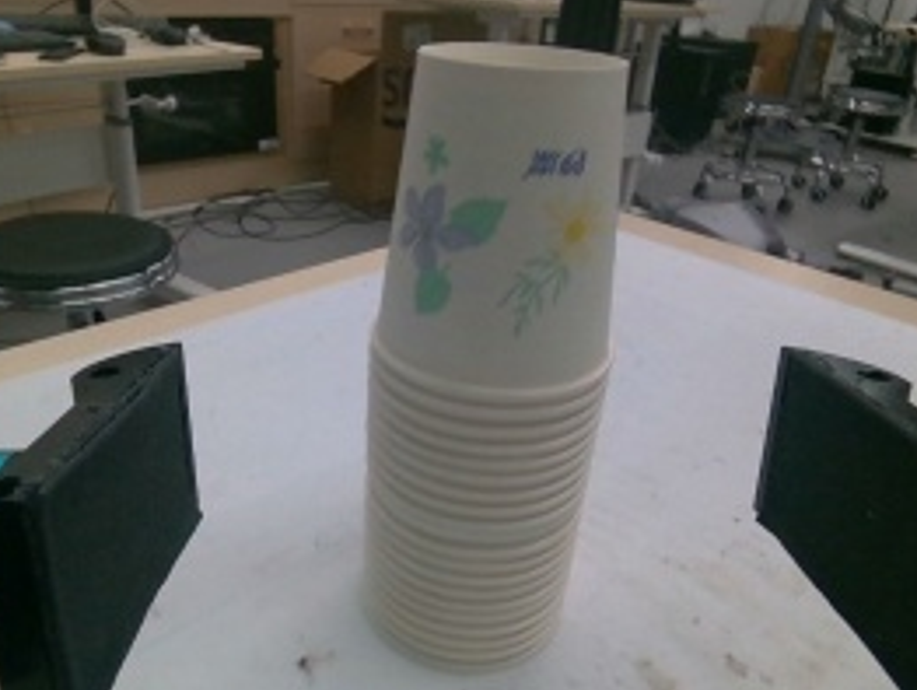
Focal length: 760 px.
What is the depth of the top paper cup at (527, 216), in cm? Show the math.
True span ~ 5.5 cm
Edge pixels: (398, 207), (614, 223)
Apparent span = sqrt((614 - 398)**2 + (223 - 207)**2) = 217 px
Depth = focal length * true span / apparent span = 760 * 5.5 / 217 = 19.3 cm
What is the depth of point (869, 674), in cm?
25.7
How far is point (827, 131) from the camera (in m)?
4.089
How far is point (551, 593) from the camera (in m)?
0.248
